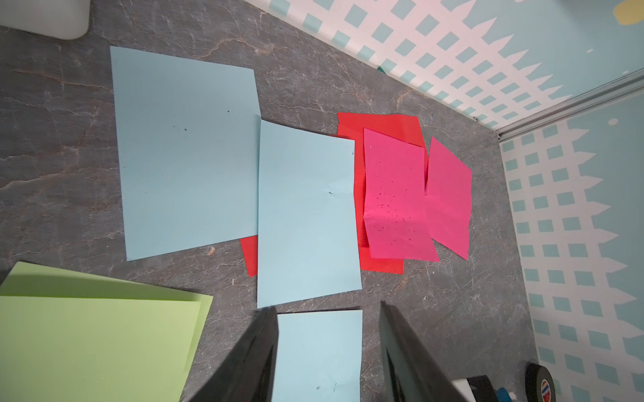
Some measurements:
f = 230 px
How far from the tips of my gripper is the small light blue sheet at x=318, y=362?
The gap from the gripper tips to the small light blue sheet at x=318, y=362 is around 22.6 cm.

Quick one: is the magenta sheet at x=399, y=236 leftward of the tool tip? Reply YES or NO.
NO

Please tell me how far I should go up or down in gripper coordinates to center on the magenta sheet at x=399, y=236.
The TCP, moving up or down in the end effector's frame to center on the magenta sheet at x=399, y=236, needs to go 13.3 cm down.

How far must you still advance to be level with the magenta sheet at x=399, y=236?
The forward distance from the fingertips along the tool axis to the magenta sheet at x=399, y=236 is 23.6 cm.

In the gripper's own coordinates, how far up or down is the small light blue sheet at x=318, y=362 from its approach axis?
The up/down move of the end effector in its own frame that lines it up with the small light blue sheet at x=318, y=362 is 20.5 cm down.

